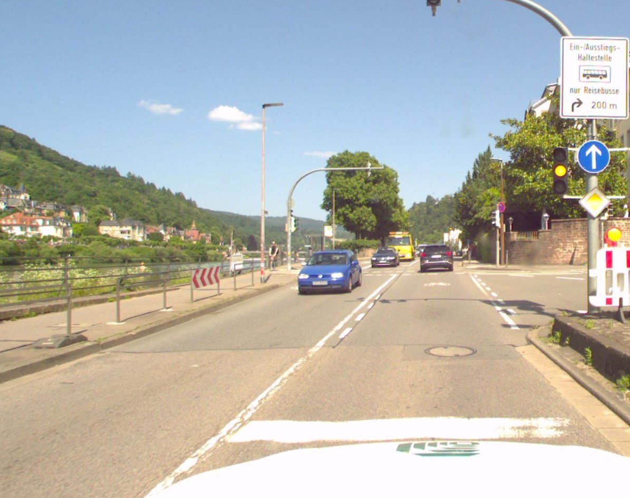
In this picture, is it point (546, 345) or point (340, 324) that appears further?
point (340, 324)

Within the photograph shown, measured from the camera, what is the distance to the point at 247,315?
1223cm

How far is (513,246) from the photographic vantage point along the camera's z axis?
29.0m

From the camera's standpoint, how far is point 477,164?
5287 centimetres

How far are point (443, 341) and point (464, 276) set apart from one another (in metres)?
13.8

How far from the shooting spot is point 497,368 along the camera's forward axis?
595 centimetres

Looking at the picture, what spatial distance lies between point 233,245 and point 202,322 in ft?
49.4

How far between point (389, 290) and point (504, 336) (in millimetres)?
8781

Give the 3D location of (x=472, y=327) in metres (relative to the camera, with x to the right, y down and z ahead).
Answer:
(2.86, 1.41, 8.90)

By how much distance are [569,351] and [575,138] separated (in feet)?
85.0

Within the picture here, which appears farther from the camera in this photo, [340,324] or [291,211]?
[291,211]

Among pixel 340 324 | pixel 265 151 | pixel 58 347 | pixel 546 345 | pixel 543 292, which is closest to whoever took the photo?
pixel 546 345

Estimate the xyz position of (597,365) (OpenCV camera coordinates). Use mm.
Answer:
(3267, 1345, 5368)

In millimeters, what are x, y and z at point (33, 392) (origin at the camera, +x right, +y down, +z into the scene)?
(-2945, 1541, 6419)

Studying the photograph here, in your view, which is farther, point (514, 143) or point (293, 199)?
point (293, 199)

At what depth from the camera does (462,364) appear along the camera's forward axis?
620 centimetres

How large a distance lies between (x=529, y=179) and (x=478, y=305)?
1908cm

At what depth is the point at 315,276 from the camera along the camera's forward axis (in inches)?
670

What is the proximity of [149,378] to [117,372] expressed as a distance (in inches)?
28.9

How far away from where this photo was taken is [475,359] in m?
6.46

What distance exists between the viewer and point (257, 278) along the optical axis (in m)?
23.2

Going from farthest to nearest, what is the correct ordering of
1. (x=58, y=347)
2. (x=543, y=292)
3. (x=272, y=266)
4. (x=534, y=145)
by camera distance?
(x=272, y=266) > (x=534, y=145) > (x=543, y=292) > (x=58, y=347)

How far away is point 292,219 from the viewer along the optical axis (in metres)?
32.6
